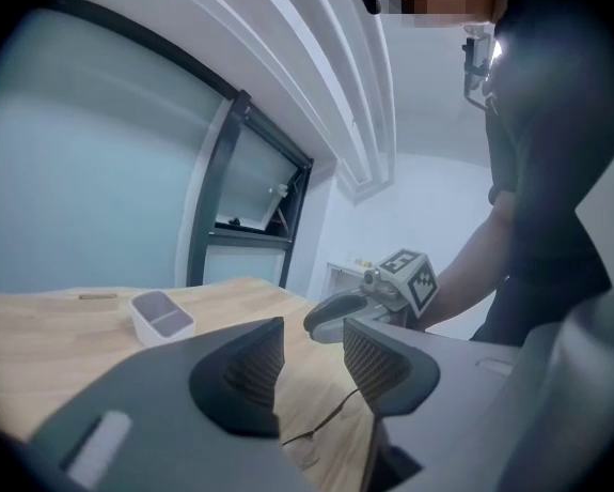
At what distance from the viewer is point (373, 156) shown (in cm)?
162.0

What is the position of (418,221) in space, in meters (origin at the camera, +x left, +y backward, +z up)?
(-1.565, -1.979, 0.333)

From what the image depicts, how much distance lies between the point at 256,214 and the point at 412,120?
9.626 ft

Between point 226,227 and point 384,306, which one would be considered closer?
point 384,306

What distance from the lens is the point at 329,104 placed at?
3.260 feet

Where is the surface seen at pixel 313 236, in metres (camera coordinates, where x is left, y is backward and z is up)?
(-0.062, -1.559, 0.089)

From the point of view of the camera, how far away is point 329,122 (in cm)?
120.3

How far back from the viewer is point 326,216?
5.009ft

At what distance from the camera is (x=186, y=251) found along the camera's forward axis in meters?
0.823

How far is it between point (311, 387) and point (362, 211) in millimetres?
2411

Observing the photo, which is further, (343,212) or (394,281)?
(343,212)

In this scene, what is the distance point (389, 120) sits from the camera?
992mm

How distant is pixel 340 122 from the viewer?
118.2 cm

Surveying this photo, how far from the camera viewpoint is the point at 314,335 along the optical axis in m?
0.190

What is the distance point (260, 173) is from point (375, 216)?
68.39 inches

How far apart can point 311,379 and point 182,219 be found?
0.974 meters

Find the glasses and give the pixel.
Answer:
[325,420]

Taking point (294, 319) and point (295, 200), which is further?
point (295, 200)
